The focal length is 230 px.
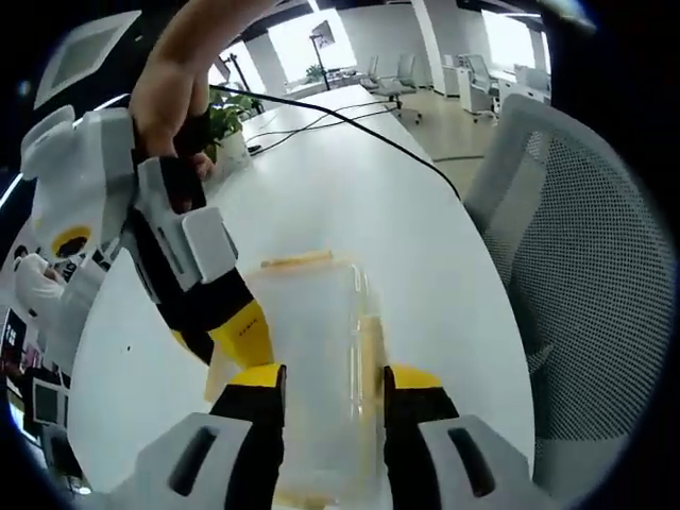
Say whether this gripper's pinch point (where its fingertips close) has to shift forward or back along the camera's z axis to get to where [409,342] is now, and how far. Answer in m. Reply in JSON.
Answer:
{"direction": "forward", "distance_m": 0.059}

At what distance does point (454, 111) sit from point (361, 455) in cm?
398.2

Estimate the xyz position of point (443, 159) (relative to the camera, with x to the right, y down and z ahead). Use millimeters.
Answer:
(985, -952, 1748)

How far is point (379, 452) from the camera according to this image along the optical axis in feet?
0.420

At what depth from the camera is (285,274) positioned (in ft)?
0.897

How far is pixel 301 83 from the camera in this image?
2758mm

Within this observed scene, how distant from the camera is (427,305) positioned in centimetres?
20.0

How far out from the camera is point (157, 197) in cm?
7.5

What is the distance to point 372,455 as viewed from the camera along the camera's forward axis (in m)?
0.127

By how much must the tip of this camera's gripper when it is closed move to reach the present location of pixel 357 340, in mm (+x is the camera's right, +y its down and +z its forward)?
(22, 21, 74)

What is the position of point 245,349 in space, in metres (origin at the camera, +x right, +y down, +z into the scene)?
(-0.047, 0.045, 0.105)

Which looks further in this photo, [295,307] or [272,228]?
[272,228]

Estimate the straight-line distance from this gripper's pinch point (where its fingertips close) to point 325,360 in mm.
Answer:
80

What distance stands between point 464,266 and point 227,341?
8.90 inches

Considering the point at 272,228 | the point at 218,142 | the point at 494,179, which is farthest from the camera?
the point at 218,142

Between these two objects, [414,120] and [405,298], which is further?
[414,120]

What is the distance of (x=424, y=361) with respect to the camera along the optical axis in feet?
0.552

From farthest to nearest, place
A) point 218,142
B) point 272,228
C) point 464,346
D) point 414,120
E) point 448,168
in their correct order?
1. point 414,120
2. point 448,168
3. point 218,142
4. point 272,228
5. point 464,346

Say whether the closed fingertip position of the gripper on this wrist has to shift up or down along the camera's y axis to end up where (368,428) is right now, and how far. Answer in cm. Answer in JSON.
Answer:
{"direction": "down", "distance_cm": 8.3}

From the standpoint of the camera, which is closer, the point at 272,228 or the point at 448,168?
the point at 272,228

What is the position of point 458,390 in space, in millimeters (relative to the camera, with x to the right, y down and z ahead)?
(100, 105, 143)

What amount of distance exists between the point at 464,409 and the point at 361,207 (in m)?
0.280

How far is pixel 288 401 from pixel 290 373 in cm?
2.8

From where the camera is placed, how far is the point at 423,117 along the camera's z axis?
8.337 feet

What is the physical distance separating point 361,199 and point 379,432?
29.9cm

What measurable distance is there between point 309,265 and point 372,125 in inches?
19.36

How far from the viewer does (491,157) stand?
196 mm
